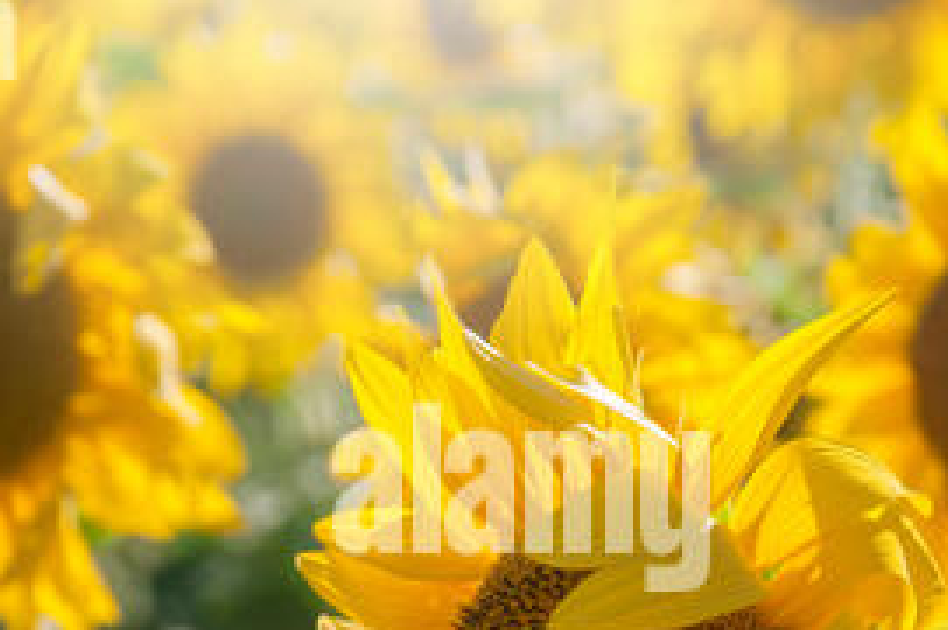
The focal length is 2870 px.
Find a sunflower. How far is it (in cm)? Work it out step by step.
Position in the image: (267, 197)
Opposite edges: (239, 26), (295, 369)
Size in the image = sqrt((295 - 239)^2 + (369 - 26)^2) = 348 px
Actual size ≈ 20.5 cm
Depth = focal length * actual size / size in the image = 2870 * 20.5 / 348 = 169.1 cm
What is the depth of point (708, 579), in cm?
81.7
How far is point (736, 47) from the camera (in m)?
1.68
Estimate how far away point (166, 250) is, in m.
1.17
